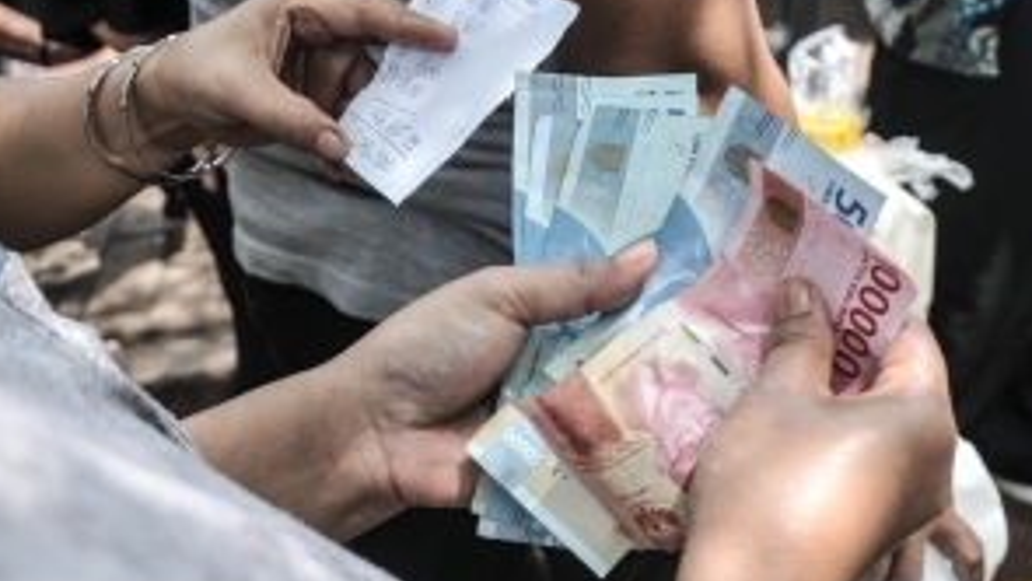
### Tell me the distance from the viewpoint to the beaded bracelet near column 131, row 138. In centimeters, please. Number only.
82.3

